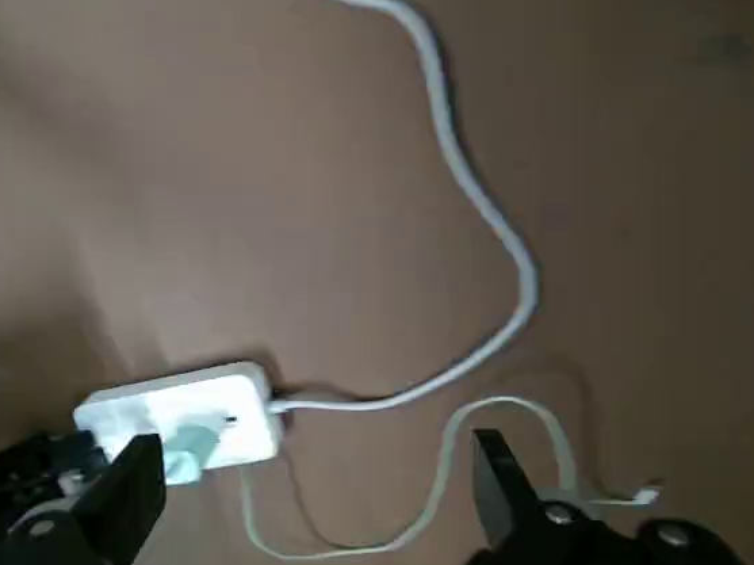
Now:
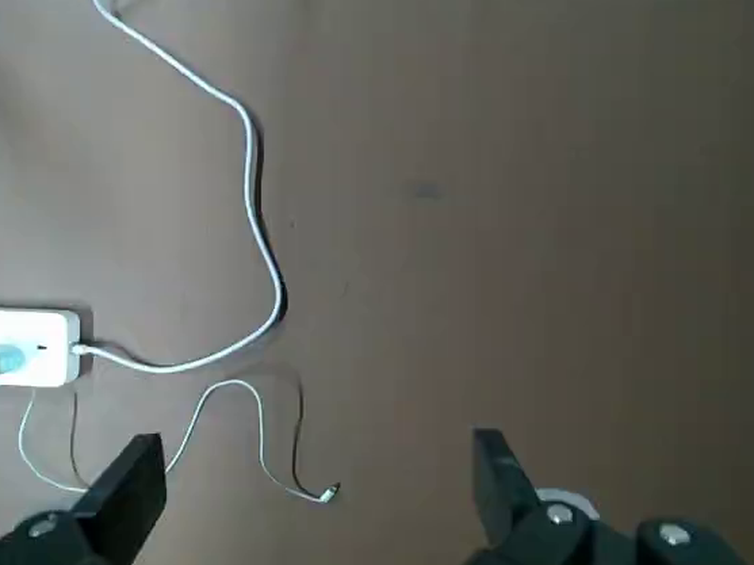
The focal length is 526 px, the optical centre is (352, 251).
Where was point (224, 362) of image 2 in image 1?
[473, 373]
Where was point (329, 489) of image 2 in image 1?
[648, 488]
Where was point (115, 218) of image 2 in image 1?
[264, 228]
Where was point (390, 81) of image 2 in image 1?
out of view
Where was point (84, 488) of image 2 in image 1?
[335, 550]
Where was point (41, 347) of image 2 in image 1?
[230, 419]
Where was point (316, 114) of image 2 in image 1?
out of view
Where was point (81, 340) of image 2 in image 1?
[275, 394]
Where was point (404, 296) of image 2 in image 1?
[716, 220]
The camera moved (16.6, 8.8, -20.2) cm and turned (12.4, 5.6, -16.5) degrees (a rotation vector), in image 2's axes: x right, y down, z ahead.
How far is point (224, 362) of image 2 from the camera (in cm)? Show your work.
In image 1: (473, 373)
Lens distortion: small
Without the rotation = (473, 373) rotated by (-12.4, -5.6, 16.5) degrees = (369, 522)
Parallax in y = 522 - 362 = 160 px
Pixels from centre = 522 - 251 = 271 px
Depth = (focal length * move down - pixels from centre * move ahead) / parallax = (526 * 8.8 - 271 * (-20.2)) / 160 = (4628.8 - (-5474.2)) / 160 = 10103 / 160 = 63.1 cm
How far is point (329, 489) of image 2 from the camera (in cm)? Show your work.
In image 1: (648, 488)
Lens distortion: small
Without the rotation = (648, 488) rotated by (-12.4, -5.6, 16.5) degrees = (519, 705)
Parallax in y = 705 - 489 = 216 px
Pixels from centre = 705 - 251 = 454 px
Depth = (focal length * move down - pixels from centre * move ahead) / parallax = (526 * 8.8 - 454 * (-20.2)) / 216 = (4628.8 - (-9170.8)) / 216 = 13799.6 / 216 = 63.9 cm
